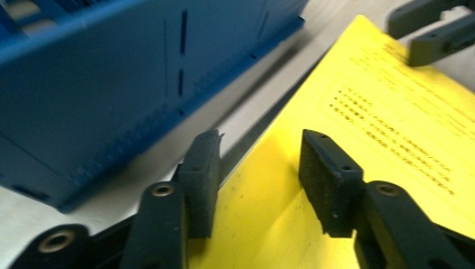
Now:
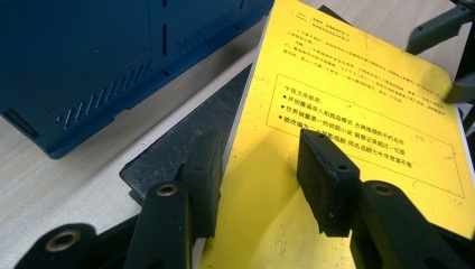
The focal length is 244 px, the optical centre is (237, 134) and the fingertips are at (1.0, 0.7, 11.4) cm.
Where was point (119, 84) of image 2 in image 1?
[132, 132]
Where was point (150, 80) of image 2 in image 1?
[165, 122]
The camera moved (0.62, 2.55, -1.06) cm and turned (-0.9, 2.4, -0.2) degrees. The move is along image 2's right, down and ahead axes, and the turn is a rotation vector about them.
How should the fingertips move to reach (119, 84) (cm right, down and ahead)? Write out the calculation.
Match in image 1: (132, 132)
Lens distortion: small
With the camera's turn undone = (132, 132) rotated by (0.9, -2.4, 0.2) degrees = (120, 128)
Disparity in y = 128 − 84 = 44 px
Pixels from centre = 128 − 134 = -6 px
Depth = (focal length × move down − pixels from centre × move ahead) / disparity = (244 × 2.55 − (-6) × (-1.06)) / 44 = (622.2 − 6.36) / 44 = 615.84 / 44 = 14.0 cm
Right of the camera = (x − centre x) × depth / focal length = (119 − 237) × 14.0 / 244 = -6.8 cm
Down from the camera = (y − centre y) × depth / focal length = (84 − 134) × 14.0 / 244 = -2.9 cm
From the fingertips = (right, down, depth) − fingertips = (-6.8, -2.9, 14.0) − (1.0, 0.7, 11.4) = (-7.8, -3.6, 2.6) cm
If I closed now, would that point be between the fingertips? no
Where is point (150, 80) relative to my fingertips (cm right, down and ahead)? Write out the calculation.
Match in image 1: (165, 122)
Lens distortion: small
With the camera's turn undone = (165, 122) rotated by (0.9, -2.4, 0.2) degrees = (154, 118)
Disparity in y = 118 − 80 = 38 px
Pixels from centre = 118 − 134 = -16 px
Depth = (focal length × move down − pixels from centre × move ahead) / disparity = (244 × 2.55 − (-16) × (-1.06)) / 38 = (622.2 − 16.96) / 38 = 605.24 / 38 = 15.9 cm
Right of the camera = (x − centre x) × depth / focal length = (150 − 237) × 15.9 / 244 = -5.7 cm
Down from the camera = (y − centre y) × depth / focal length = (80 − 134) × 15.9 / 244 = -3.5 cm
From the fingertips = (right, down, depth) − fingertips = (-5.7, -3.5, 15.9) − (1.0, 0.7, 11.4) = (-6.7, -4.2, 4.5) cm
If I closed now, would that point be between the fingertips? no
